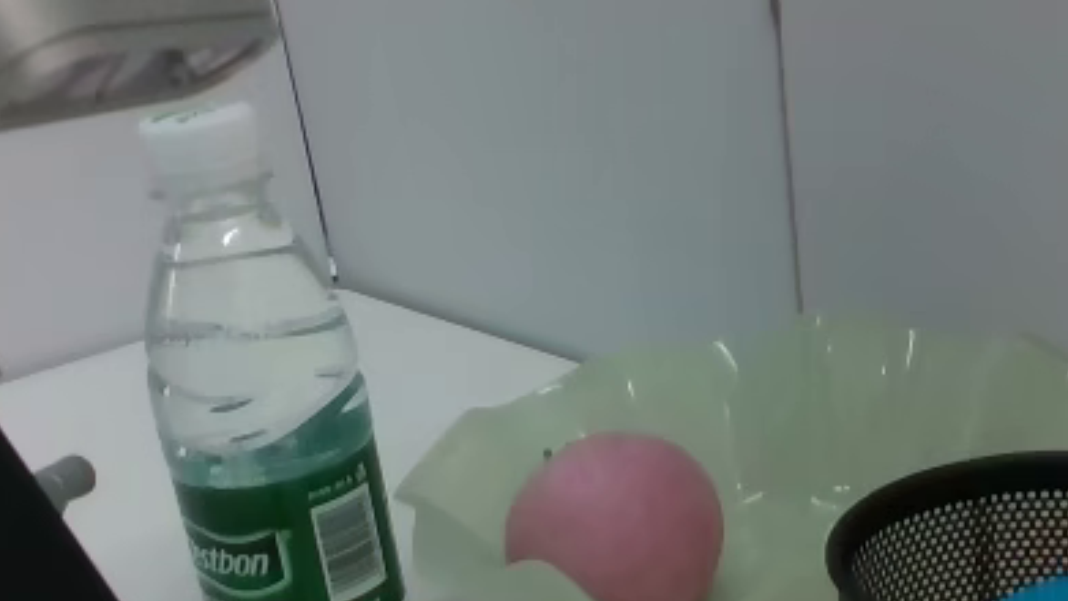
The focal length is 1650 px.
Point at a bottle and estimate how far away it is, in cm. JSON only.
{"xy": [255, 383], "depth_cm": 44.7}
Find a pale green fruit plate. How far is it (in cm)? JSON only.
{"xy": [801, 416], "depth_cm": 57.3}
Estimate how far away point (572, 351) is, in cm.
77.0
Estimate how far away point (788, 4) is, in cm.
57.1
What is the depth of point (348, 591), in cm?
47.6
